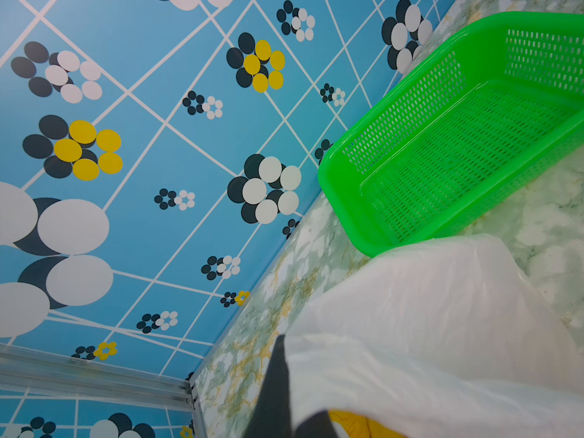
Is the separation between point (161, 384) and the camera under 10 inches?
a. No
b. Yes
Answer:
a
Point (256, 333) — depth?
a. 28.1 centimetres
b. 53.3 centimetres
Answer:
b
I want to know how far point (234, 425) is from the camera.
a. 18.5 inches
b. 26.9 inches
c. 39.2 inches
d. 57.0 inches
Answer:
a
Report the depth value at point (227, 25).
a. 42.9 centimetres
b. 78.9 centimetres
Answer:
a
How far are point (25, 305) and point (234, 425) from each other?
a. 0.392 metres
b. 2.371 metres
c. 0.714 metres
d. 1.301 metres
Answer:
a
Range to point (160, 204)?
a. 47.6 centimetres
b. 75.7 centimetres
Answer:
a
